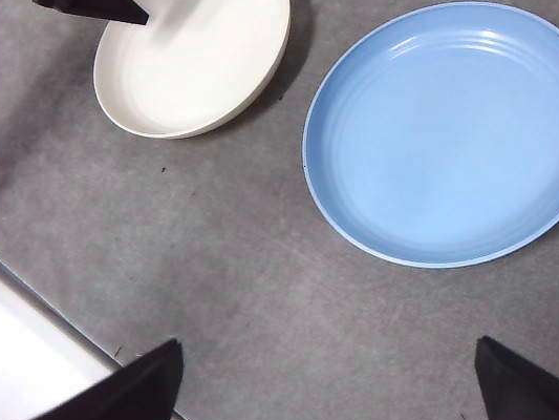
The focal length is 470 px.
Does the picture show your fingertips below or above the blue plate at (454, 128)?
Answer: Below.
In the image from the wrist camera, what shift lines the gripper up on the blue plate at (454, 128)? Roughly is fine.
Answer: 9 cm right, 2 cm up.
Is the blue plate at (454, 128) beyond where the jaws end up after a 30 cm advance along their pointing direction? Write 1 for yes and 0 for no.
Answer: 0
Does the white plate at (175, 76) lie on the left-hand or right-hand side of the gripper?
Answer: Left.
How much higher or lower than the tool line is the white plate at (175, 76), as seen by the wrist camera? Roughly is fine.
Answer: 5 cm up.
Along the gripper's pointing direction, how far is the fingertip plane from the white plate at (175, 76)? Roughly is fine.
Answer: About 36 cm.
